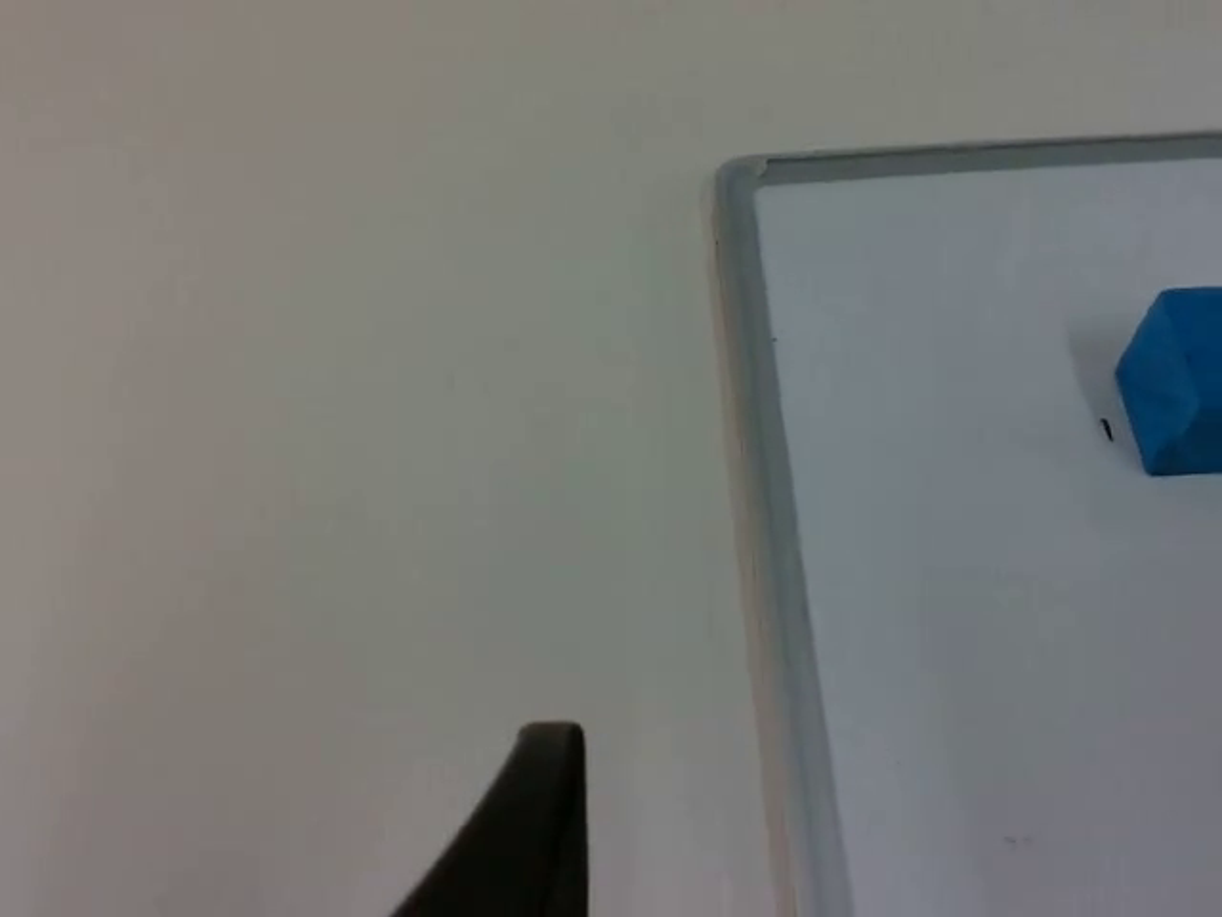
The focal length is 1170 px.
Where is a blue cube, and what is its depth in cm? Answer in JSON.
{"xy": [1177, 379], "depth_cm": 40.5}
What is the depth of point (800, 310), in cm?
47.9
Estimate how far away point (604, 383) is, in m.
0.461
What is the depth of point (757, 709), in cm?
39.3
